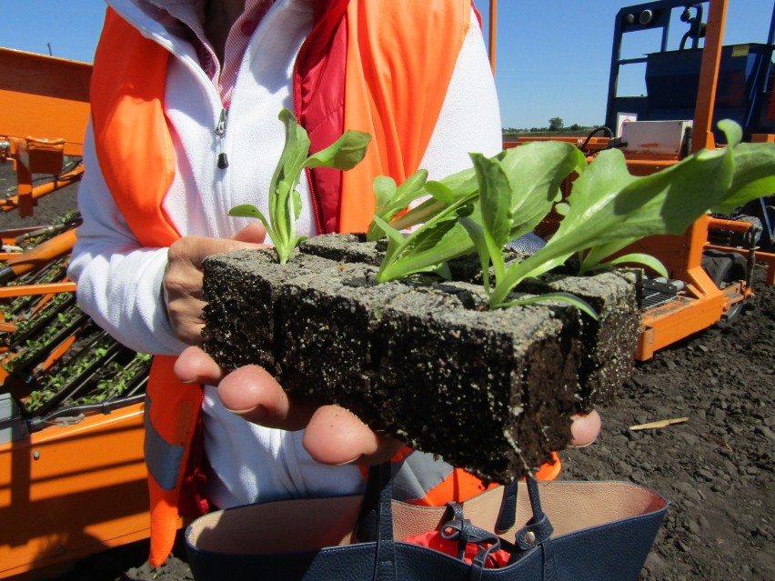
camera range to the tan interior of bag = 23.7 inches
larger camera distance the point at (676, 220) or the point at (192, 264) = the point at (192, 264)
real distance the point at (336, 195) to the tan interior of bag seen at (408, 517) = 9.8 inches
